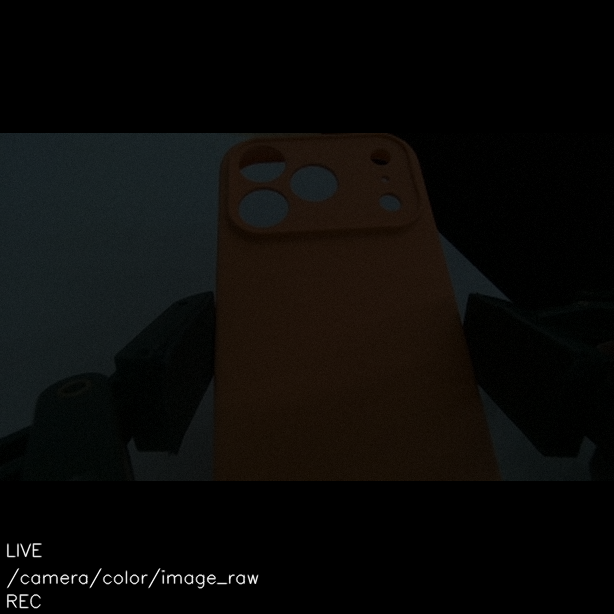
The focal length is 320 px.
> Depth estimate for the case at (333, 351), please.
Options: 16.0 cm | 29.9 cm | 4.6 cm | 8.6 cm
8.6 cm
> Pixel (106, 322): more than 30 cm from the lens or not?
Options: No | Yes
No
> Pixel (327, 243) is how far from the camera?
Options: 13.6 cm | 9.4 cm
9.4 cm
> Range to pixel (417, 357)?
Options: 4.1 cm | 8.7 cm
8.7 cm
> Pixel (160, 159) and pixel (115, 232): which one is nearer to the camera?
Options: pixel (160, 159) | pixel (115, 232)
pixel (115, 232)
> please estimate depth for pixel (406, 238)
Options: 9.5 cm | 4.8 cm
9.5 cm
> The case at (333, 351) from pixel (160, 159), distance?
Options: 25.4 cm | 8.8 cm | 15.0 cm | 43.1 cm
25.4 cm
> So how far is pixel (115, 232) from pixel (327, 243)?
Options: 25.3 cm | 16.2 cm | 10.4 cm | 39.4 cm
16.2 cm
